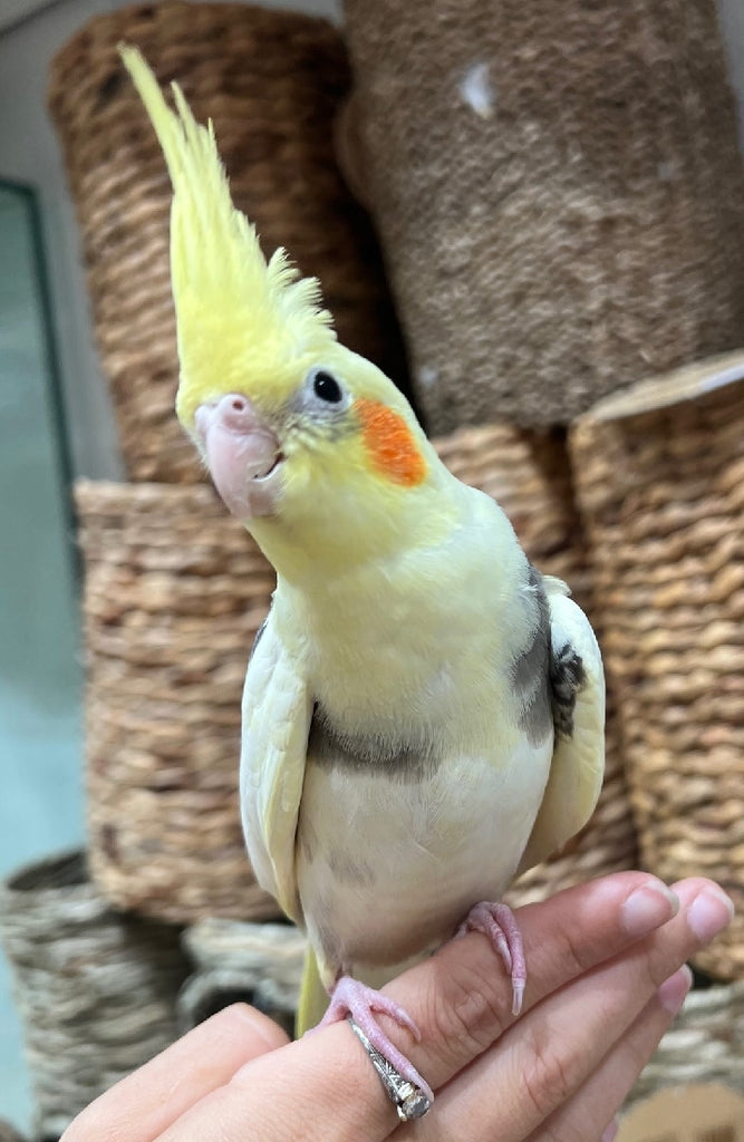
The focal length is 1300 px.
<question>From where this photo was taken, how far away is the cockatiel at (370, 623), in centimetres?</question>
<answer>Roughly 20.8 centimetres.</answer>
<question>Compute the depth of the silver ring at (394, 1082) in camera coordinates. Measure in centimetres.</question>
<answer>Roughly 22.5 centimetres.</answer>
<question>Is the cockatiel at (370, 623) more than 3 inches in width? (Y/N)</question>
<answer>N.</answer>
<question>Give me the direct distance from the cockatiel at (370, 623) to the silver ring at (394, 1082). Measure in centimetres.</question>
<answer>Roughly 8.2 centimetres.</answer>
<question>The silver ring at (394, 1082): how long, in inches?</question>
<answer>Roughly 0.9 inches.</answer>
